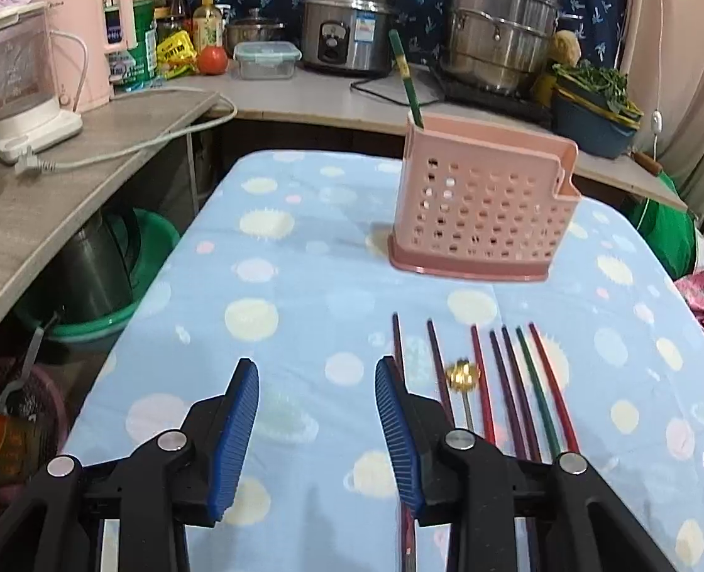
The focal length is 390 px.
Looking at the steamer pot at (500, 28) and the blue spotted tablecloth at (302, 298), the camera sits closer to the blue spotted tablecloth.
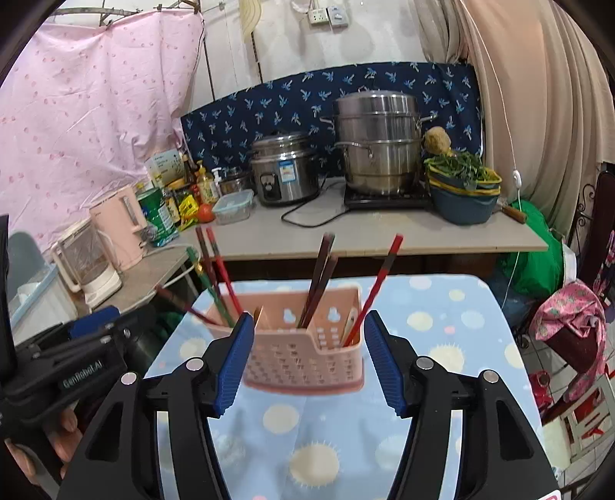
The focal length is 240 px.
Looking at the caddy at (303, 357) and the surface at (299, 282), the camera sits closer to the caddy at (303, 357).
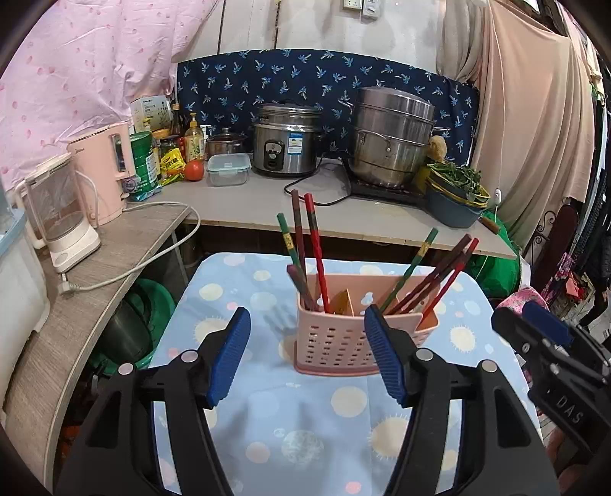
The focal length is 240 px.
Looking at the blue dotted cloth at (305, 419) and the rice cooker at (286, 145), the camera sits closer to the blue dotted cloth.
